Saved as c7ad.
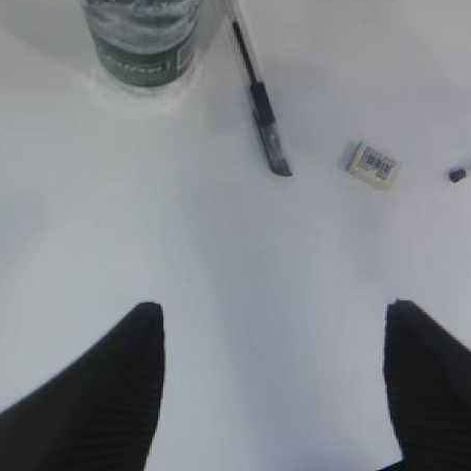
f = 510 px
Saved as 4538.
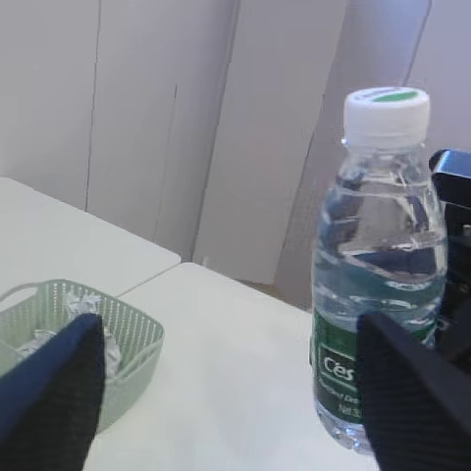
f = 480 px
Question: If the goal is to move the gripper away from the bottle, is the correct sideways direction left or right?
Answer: left

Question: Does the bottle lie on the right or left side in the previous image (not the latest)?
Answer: left

